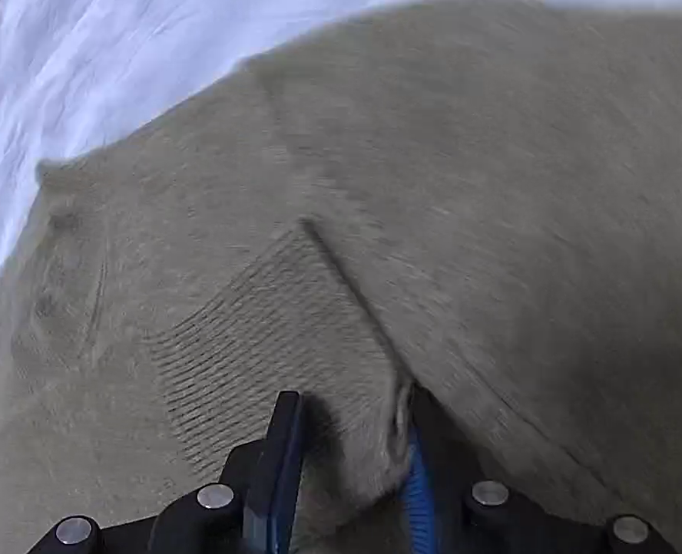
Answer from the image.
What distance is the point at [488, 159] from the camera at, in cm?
It's 10.8 centimeters away.

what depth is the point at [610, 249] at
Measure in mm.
Estimated at 93 millimeters.

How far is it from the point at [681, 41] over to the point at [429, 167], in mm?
I get 80 millimeters.

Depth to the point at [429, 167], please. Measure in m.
It's about 0.114 meters away.

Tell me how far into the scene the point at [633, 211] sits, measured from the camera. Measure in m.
Its depth is about 0.091 meters.

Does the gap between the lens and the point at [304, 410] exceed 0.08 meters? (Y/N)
Y

